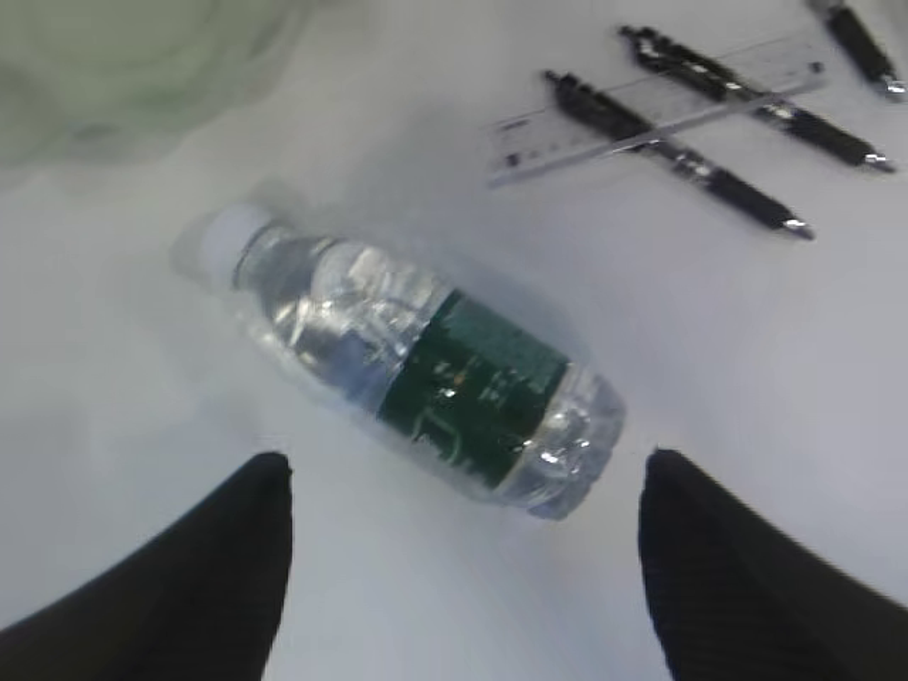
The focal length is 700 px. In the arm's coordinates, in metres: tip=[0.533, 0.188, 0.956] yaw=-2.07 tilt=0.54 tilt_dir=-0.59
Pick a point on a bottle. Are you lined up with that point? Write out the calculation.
Bottle: at (512, 422)
Spot straight below the gripper: (442, 464)
Offset right in the picture ≈ 0.025 m
Offset up in the picture ≈ 0.016 m
Picture right, in the arm's axes = (cos(yaw), sin(yaw)) = (cos(-2.07), sin(-2.07)) = (-0.479, -0.878)
Picture up, in the arm's axes = (-sin(yaw), cos(yaw)) = (0.878, -0.479)
Move = offset right · picture right + offset up · picture up = 0.025 · (-0.479, -0.878) + 0.016 · (0.878, -0.479) = (0.002, -0.030) m
New position = tip + move = (0.533, 0.188) + (0.002, -0.030) = (0.535, 0.158) m
Distance to move = √(0.002² + (-0.030)²) = 0.030 m
Lined up (within 0.02 m)? 0.030 ≥ 0.02, so no
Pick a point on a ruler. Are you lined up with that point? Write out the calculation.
Ruler: at (536, 142)
Spot straight below the gripper: (442, 464)
Offset right in the picture ≈ 0.044 m
Offset up in the picture ≈ 0.143 m
Picture right, in the arm's axes = (cos(yaw), sin(yaw)) = (cos(-2.07), sin(-2.07)) = (-0.479, -0.878)
Picture up, in the arm's axes = (-sin(yaw), cos(yaw)) = (0.878, -0.479)
Move = offset right · picture right + offset up · picture up = 0.044 · (-0.479, -0.878) + 0.143 · (0.878, -0.479) = (0.104, -0.107) m
New position = tip + move = (0.533, 0.188) + (0.104, -0.107) = (0.637, 0.081) m
Distance to move = √(0.104² + (-0.107)²) = 0.149 m
Lined up (within 0.02 m)? 0.149 ≥ 0.02, so no
